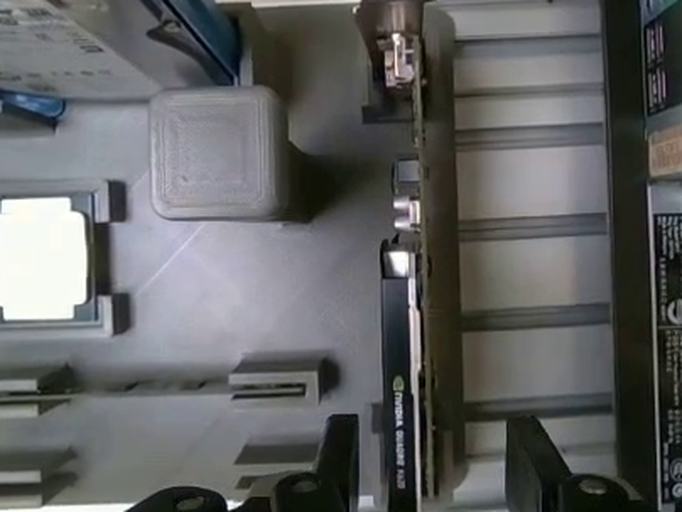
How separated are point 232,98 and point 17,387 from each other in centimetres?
18.3

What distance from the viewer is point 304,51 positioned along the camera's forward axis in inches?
11.09

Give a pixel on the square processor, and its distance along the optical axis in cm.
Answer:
(41, 261), 27.6 cm

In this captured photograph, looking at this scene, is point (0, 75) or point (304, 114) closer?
point (0, 75)

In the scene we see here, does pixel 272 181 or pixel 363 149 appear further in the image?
pixel 363 149

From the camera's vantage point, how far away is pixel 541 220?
0.283 metres

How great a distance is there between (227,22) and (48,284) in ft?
0.420

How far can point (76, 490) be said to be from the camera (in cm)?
29.6

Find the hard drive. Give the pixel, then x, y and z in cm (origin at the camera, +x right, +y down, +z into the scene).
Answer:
(17, 5), at (-8.4, -6.5, 17.6)

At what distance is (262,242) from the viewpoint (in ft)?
0.935

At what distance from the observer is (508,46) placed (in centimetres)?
28.1

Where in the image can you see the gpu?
(407, 326)

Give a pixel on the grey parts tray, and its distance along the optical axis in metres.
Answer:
(304, 308), 0.285 metres

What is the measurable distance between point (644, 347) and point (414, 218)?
0.413 feet

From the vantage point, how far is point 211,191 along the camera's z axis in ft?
0.480

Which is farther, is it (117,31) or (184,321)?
(184,321)

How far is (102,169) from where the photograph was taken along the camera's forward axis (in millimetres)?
287

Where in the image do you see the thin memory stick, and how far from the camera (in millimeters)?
(135, 391), 285 millimeters

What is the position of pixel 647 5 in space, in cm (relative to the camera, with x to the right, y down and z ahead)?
(12.1, -9.8, 25.0)

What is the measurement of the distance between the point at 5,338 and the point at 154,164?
183 mm

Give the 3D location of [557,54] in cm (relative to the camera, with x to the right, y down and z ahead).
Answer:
(9.4, -8.7, 27.9)

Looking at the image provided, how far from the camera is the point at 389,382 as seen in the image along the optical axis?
8.35 inches
